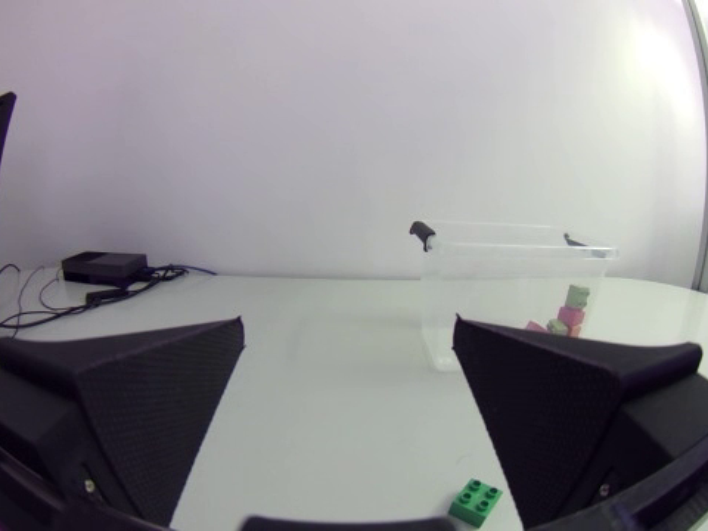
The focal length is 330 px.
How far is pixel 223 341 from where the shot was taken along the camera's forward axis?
0.089 meters

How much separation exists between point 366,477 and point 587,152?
3.124 ft

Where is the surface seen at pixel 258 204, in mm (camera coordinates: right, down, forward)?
(-227, -144, 765)

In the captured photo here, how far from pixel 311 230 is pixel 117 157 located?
58.9cm

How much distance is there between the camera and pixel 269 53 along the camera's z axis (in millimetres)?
657

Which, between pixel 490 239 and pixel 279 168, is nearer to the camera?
pixel 490 239

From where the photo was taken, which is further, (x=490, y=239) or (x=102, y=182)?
(x=102, y=182)

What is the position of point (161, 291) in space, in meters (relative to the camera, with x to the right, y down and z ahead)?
(-0.434, 0.065, 0.667)

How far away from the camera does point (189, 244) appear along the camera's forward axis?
0.788 m

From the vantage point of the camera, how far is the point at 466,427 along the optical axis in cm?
31.5

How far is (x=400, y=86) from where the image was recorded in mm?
690

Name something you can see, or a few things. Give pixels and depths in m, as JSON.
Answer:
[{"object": "green brick", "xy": [480, 503], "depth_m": 0.195}, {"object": "container", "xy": [516, 280], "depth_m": 0.372}]

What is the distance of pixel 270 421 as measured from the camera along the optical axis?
32.4 cm

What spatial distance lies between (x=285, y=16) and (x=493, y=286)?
2.448 feet

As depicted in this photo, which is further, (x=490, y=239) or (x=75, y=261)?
(x=75, y=261)

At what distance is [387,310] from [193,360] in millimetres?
570

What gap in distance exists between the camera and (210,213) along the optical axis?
0.767 m

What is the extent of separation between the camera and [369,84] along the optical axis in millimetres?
689
